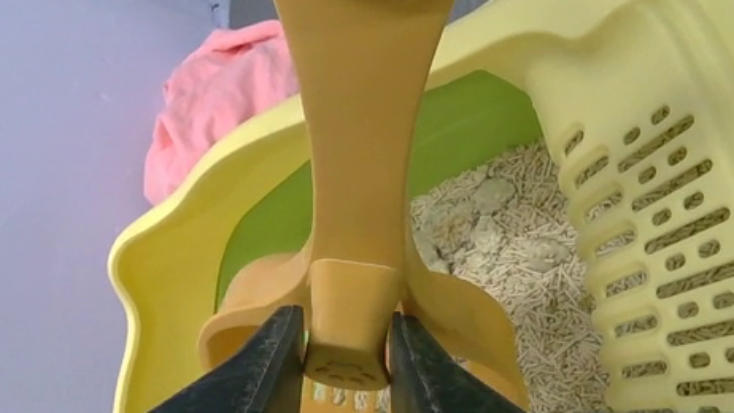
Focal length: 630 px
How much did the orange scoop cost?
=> The photo can't tell us what the scoop cost.
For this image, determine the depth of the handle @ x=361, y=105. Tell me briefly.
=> Looking through the camera, the handle @ x=361, y=105 is about 10.4 cm away.
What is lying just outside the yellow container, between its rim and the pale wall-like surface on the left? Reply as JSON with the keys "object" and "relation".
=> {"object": "pink cloth", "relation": "next to the yellow container"}
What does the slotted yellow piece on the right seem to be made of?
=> Molded plastic
